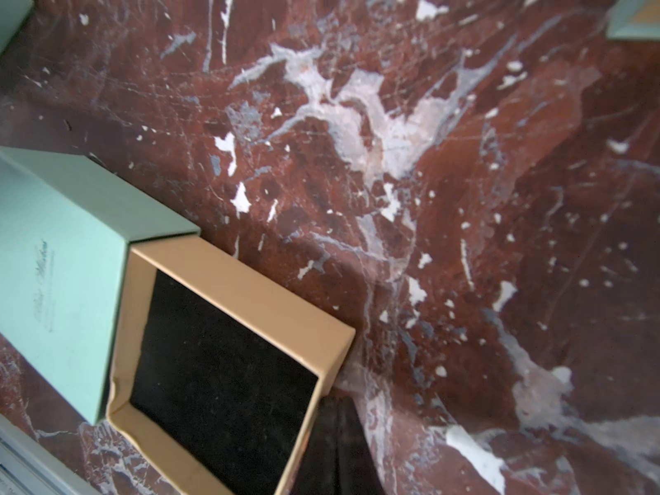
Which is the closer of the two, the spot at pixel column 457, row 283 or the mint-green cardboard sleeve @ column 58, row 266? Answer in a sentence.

The spot at pixel column 457, row 283 is the nearer one.

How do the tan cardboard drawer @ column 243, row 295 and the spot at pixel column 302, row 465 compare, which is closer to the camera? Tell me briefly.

The spot at pixel column 302, row 465, it seems.

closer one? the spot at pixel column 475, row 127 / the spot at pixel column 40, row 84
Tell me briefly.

Closer: the spot at pixel column 475, row 127

